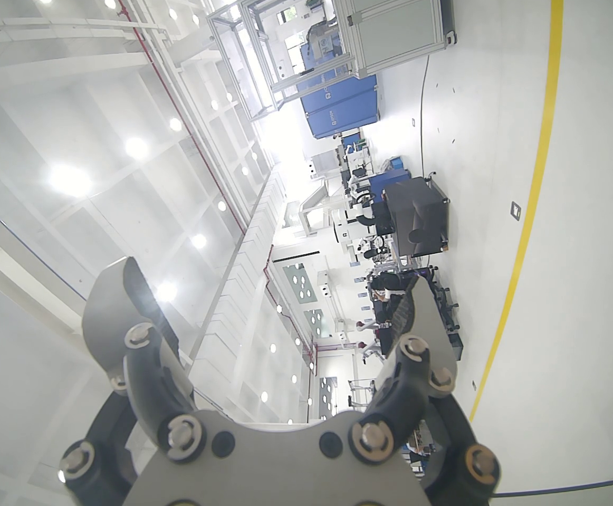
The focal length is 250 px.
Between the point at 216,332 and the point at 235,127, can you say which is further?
the point at 235,127

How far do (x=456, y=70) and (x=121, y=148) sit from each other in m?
4.434

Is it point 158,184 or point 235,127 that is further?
point 235,127

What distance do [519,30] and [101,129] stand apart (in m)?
4.754

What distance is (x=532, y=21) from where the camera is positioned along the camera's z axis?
1064mm

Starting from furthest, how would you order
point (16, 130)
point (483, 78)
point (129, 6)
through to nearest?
point (129, 6) → point (16, 130) → point (483, 78)

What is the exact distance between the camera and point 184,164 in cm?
508.9

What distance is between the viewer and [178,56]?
208.33 inches

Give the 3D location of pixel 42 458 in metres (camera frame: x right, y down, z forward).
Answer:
(-2.402, 1.880, 1.784)

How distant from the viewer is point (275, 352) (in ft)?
21.163

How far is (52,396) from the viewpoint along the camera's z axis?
216.4cm

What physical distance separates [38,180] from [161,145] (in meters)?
2.432

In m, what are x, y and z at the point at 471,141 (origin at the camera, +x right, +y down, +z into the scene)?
(1.273, -0.860, 2.035)

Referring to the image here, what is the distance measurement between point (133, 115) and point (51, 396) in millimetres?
4362

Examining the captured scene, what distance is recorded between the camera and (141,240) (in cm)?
372.5

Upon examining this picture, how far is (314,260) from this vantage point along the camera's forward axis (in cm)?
742.8

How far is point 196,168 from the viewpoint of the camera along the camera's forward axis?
5393mm
